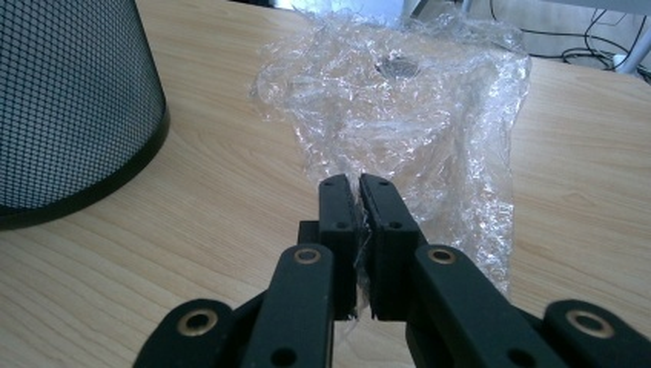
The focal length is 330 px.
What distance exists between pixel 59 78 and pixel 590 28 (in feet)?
7.344

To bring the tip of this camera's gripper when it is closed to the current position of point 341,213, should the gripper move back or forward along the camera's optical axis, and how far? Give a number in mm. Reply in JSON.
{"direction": "back", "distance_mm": 32}

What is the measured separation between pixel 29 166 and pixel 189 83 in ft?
0.571

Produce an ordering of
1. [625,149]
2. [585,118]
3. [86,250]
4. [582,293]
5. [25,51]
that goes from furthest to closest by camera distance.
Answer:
[585,118]
[625,149]
[86,250]
[582,293]
[25,51]

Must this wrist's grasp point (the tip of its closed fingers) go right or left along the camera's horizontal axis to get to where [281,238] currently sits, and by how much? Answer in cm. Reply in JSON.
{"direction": "left", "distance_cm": 3.7}

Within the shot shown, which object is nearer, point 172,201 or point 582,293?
point 582,293

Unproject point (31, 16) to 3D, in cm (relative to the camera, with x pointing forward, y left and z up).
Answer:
(17.0, 15.0, 8.6)

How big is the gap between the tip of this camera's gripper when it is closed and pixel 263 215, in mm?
133

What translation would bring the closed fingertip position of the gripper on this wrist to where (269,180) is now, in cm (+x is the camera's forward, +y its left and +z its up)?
(14.3, 5.1, 0.9)

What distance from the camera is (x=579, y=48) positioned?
5.321 feet

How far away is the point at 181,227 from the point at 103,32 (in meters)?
0.133

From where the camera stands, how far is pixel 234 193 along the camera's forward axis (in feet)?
0.810

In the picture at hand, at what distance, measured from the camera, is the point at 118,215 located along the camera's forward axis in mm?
235

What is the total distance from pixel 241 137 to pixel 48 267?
160 millimetres

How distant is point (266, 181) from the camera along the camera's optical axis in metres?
0.254

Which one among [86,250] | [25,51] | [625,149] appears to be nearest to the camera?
[25,51]

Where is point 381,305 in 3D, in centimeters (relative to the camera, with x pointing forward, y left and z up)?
(7.6, -1.3, -2.8)

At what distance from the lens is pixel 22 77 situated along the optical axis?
0.179 m

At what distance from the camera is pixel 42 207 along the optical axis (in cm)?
22.7

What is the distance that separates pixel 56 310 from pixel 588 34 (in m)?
2.239

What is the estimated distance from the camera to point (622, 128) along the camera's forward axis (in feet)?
0.961

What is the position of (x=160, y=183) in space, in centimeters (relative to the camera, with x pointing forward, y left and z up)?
(25.5, 12.6, 0.0)

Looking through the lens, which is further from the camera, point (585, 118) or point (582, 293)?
point (585, 118)

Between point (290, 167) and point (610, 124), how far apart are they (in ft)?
0.937

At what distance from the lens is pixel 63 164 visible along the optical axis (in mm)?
218

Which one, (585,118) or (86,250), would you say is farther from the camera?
(585,118)

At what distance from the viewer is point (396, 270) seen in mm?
74
